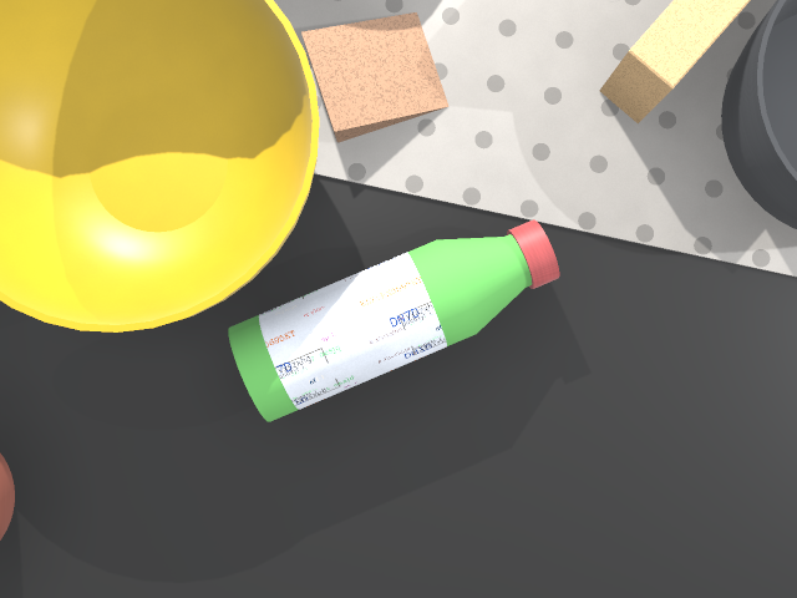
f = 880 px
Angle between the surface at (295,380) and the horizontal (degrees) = 29°
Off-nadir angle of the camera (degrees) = 4°
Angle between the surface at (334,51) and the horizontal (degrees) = 20°
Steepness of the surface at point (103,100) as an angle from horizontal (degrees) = 15°
